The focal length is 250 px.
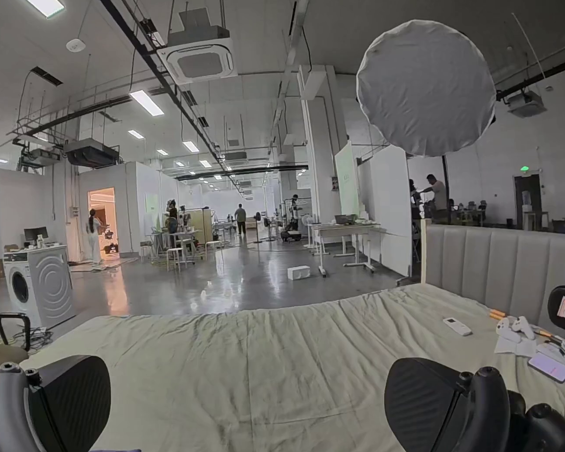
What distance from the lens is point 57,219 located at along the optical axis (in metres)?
5.397

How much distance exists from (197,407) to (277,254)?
548.2cm

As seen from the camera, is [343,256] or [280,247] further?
[280,247]

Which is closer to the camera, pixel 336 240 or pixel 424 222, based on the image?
pixel 424 222

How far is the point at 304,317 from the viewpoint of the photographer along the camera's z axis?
1.092 m

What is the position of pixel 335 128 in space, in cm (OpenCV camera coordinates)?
(148.2, -265.1, 643.4)

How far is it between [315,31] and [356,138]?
3181 mm

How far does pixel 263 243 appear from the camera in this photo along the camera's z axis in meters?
7.754

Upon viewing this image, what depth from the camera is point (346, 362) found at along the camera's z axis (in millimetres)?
696

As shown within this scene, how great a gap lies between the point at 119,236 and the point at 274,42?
22.730ft

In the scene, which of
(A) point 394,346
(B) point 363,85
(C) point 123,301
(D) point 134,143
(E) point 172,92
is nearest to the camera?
(A) point 394,346

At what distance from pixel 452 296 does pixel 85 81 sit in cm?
802.5

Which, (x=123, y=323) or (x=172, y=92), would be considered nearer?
(x=123, y=323)

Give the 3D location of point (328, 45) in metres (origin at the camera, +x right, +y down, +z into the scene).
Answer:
(1.302, -4.576, 5.252)

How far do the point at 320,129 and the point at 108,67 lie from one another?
5.782 metres

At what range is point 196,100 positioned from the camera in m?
7.090

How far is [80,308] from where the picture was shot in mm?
2530

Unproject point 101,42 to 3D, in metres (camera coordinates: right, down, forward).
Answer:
(-3.719, -4.138, 3.431)

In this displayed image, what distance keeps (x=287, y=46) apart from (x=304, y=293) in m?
5.807

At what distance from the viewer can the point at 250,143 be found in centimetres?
857.2

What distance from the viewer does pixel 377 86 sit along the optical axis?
4.086ft

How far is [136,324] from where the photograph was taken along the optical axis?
1.017m

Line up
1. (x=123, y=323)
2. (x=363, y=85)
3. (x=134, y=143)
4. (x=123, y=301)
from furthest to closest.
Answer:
1. (x=134, y=143)
2. (x=123, y=301)
3. (x=363, y=85)
4. (x=123, y=323)
